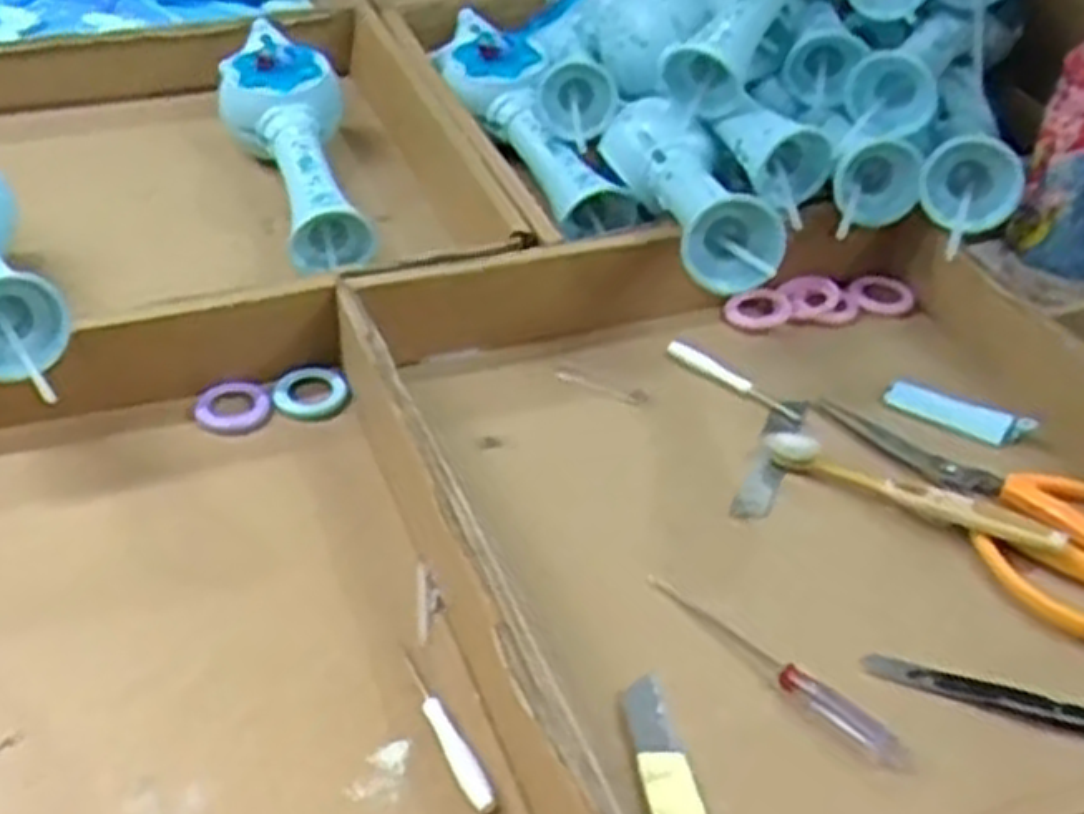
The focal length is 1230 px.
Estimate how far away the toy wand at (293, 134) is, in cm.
77.6
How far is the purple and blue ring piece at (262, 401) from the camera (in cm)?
63.3
